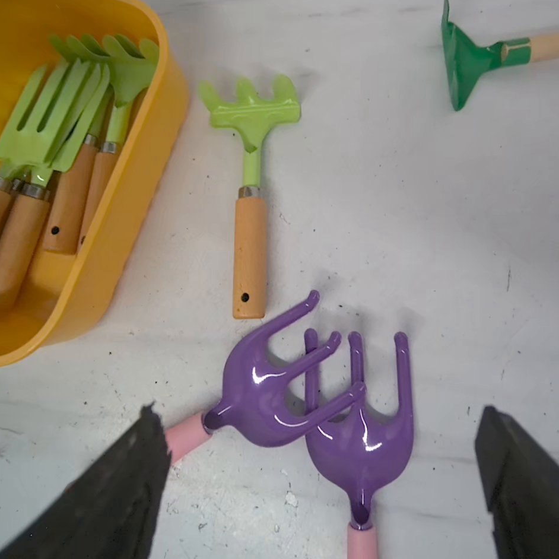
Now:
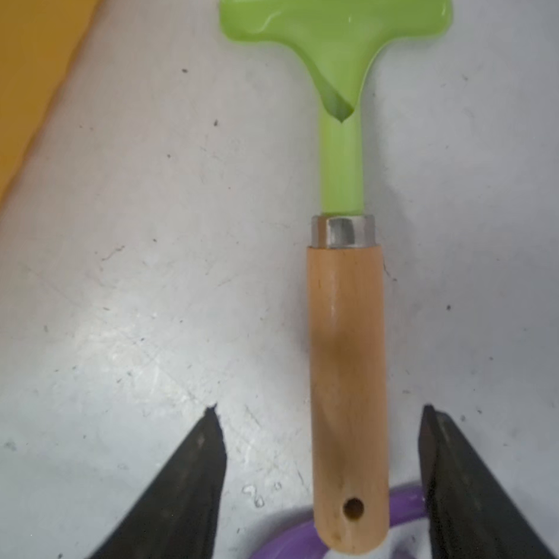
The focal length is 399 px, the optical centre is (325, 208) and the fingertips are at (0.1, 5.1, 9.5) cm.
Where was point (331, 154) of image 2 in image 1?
[246, 166]
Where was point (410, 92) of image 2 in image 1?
[285, 147]
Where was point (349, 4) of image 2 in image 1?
[259, 113]
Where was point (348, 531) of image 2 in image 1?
[243, 307]
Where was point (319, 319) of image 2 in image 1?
[237, 228]
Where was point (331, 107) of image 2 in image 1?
[247, 149]
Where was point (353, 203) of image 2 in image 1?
[253, 182]
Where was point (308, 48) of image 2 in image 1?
[239, 135]
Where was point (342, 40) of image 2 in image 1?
[252, 130]
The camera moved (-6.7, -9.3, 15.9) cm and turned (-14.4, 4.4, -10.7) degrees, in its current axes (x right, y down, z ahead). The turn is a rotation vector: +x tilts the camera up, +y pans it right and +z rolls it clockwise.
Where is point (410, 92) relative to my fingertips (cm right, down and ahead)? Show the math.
In image 1: (285, 147)
Lens distortion: small
Without the rotation = (285, 147) rotated by (14.4, -4.4, 10.7) degrees = (273, 27)
Shift in x = 273 - 410 = -137 px
Pixels from centre = 273 - 325 = -52 px
Depth = (focal length · move right - pixels from centre · move ahead) / shift = (399 · (-6.7) - (-52) · 15.9) / (-137) = (-2673.3 - (-826.8)) / (-137) = -1846.5 / (-137) = 13.5 cm
Right of the camera ≈ 2.8 cm
Down from the camera ≈ -3.6 cm
From the fingertips = (right, down, depth) - fingertips = (2.8, -3.6, 13.5) - (0.1, 5.1, 9.5) = (2.7, -8.7, 4.0) cm
Is that point where the fingertips would close? no
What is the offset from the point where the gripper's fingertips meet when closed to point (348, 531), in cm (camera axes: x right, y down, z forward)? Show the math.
In image 1: (243, 307)
Lens distortion: small
Without the rotation = (243, 307) rotated by (14.4, -4.4, 10.7) degrees = (205, 187)
Shift in y = 187 - 531 = -344 px
Pixels from centre = 187 - 208 = -21 px
Depth = (focal length · move down - pixels from centre · move ahead) / shift = (399 · (-9.3) - (-21) · 15.9) / (-344) = (-3710.7 - (-333.9)) / (-344) = -3376.8 / (-344) = 9.8 cm
Right of the camera ≈ 0.6 cm
Down from the camera ≈ 7.4 cm
From the fingertips = (right, down, depth) - fingertips = (0.6, 7.4, 9.8) - (0.1, 5.1, 9.5) = (0.5, 2.3, 0.3) cm
Is that point where the fingertips would close? no
